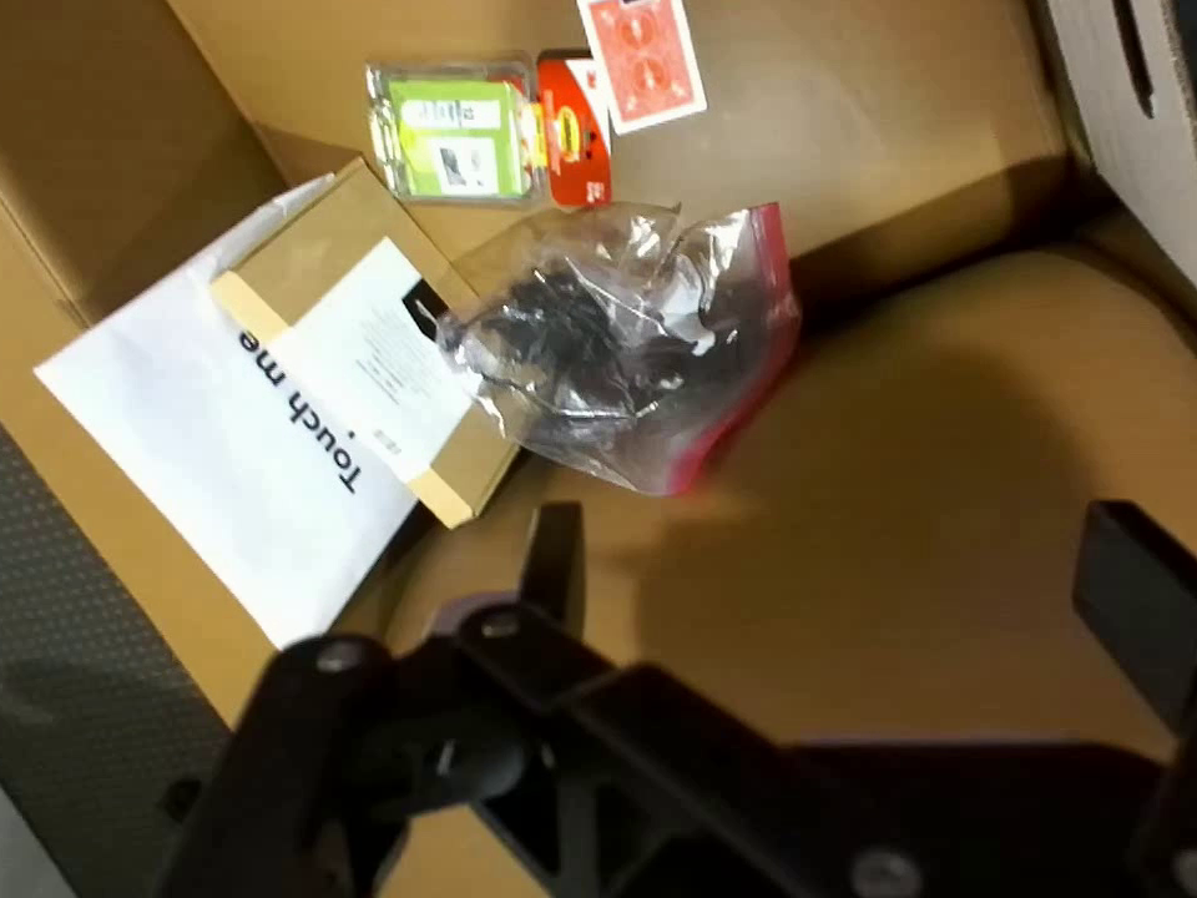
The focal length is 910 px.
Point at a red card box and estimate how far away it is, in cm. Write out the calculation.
Pixel: (646, 61)
Opposite edges: (597, 68), (692, 42)
Apparent span = sqrt((692 - 597)^2 + (68 - 42)^2) = 98 px
Actual span ≈ 6.7 cm
Distance = focal length * actual span / apparent span = 910 * 6.7 / 98 = 62.2 cm
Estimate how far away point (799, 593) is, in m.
0.499
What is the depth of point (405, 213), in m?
0.717
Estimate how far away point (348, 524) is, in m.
0.657
